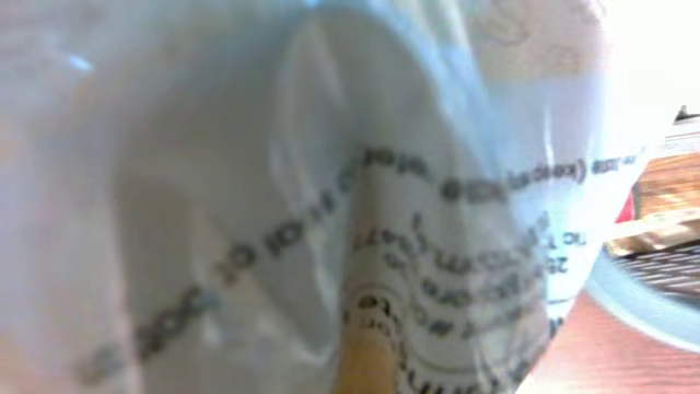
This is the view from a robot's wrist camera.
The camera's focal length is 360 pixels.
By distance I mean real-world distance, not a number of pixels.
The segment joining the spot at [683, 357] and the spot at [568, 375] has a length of 11.6 centimeters.
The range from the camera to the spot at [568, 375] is 38.8 centimeters.
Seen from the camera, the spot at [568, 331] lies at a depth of 39.9 centimeters.
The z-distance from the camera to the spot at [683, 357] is 37.3 centimeters.
